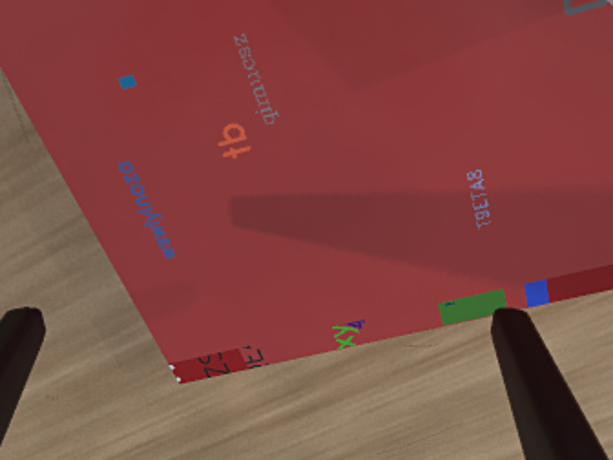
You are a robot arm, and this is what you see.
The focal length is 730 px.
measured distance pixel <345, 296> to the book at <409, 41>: 6 centimeters
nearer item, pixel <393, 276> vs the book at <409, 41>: the book at <409, 41>
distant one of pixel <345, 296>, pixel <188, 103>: pixel <345, 296>
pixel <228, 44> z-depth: 13 centimeters
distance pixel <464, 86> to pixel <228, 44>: 4 centimeters
